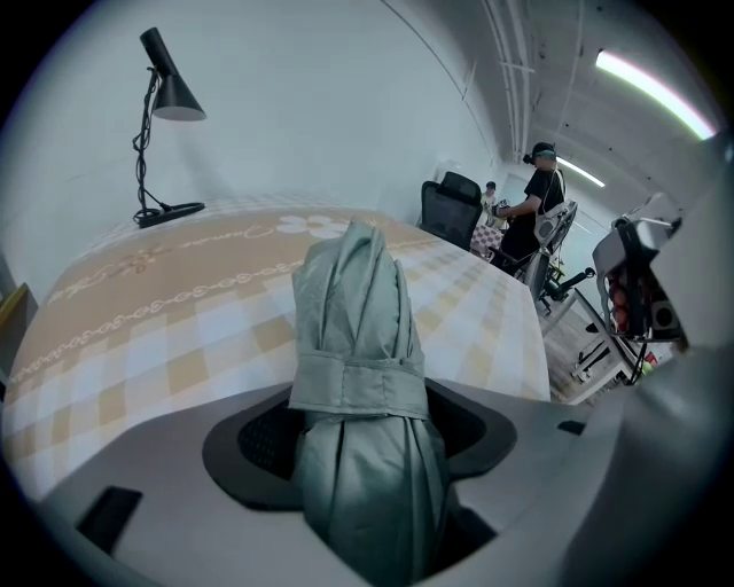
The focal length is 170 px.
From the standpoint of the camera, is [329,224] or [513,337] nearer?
[513,337]

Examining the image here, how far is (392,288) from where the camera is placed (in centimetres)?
10.9

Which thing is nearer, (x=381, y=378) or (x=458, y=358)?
(x=381, y=378)

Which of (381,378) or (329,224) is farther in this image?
(329,224)

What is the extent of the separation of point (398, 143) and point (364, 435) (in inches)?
60.90

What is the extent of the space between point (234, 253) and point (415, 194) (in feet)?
5.653

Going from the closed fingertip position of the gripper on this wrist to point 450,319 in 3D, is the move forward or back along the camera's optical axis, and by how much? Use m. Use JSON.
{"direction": "forward", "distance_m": 0.093}

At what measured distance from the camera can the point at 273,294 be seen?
171mm

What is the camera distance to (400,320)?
0.101 meters

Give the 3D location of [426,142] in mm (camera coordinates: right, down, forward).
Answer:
(532, -1353, 1201)

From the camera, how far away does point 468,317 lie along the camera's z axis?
215mm

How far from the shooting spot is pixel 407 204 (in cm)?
151.5

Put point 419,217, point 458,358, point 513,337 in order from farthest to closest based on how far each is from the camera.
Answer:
point 419,217 > point 513,337 > point 458,358

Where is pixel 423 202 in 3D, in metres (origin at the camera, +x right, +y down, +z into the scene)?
(0.404, -0.649, 1.098)

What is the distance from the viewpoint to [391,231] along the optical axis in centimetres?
47.4

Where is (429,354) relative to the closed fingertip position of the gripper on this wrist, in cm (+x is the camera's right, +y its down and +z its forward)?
(5.1, 0.3, 4.2)

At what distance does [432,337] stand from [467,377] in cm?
5.2

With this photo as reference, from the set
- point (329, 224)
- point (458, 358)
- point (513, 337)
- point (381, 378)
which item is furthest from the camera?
point (329, 224)

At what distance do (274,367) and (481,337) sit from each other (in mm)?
220

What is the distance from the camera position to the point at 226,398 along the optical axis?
0.093m

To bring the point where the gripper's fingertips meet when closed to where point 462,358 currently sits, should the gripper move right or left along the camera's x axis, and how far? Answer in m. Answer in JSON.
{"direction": "right", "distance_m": 0.089}

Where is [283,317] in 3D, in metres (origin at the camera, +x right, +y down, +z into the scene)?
(-0.076, 0.021, 0.151)

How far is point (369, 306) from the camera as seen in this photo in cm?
10.0

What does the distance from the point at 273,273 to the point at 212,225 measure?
265 millimetres

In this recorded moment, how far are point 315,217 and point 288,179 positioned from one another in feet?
1.725

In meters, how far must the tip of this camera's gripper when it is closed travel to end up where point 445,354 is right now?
0.083

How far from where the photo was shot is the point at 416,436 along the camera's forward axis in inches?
2.74
